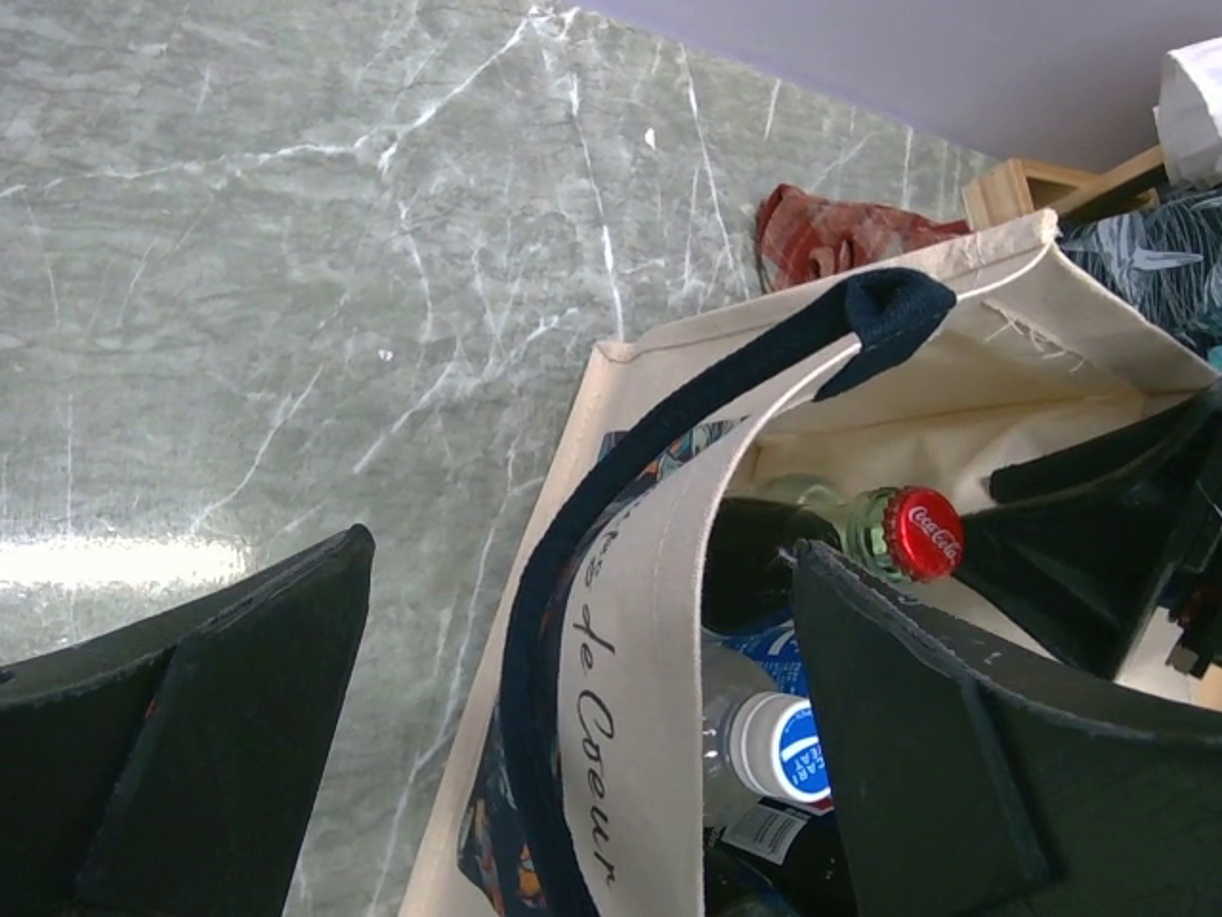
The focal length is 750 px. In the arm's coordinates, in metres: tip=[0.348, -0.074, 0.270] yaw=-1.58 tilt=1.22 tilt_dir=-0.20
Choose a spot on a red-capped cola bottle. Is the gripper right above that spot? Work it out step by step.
Red-capped cola bottle: at (921, 532)
Going straight down, the gripper lands at: (359, 630)
Offset right in the picture ≈ 0.110 m
Offset up in the picture ≈ 0.017 m
Picture right, in the arm's axes = (cos(yaw), sin(yaw)) = (cos(-1.58), sin(-1.58)) = (-0.009, -1.000)
Picture up, in the arm's axes = (-sin(yaw), cos(yaw)) = (1.000, -0.009)
Move = offset right * picture right + offset up * picture up = 0.110 * (-0.009, -1.000) + 0.017 * (1.000, -0.009) = (0.016, -0.110) m
New position = tip + move = (0.348, -0.074) + (0.016, -0.110) = (0.364, -0.184) m
Length of the move = sqrt(0.016^2 + (-0.110)^2) = 0.111 m
Lined up (within 0.02 m)? 0.111 >= 0.02, so no
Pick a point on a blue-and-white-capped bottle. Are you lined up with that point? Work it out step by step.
Blue-and-white-capped bottle: at (778, 746)
Going straight down, the gripper lands at: (359, 630)
Offset right in the picture ≈ 0.088 m
Offset up in the picture ≈ -0.041 m
Picture right, in the arm's axes = (cos(yaw), sin(yaw)) = (cos(-1.58), sin(-1.58)) = (-0.009, -1.000)
Picture up, in the arm's axes = (-sin(yaw), cos(yaw)) = (1.000, -0.009)
Move = offset right * picture right + offset up * picture up = 0.088 * (-0.009, -1.000) + (-0.041) * (1.000, -0.009) = (-0.042, -0.088) m
New position = tip + move = (0.348, -0.074) + (-0.042, -0.088) = (0.306, -0.162) m
Length of the move = sqrt((-0.042)^2 + (-0.088)^2) = 0.098 m
Lined up (within 0.02 m)? 0.098 >= 0.02, so no
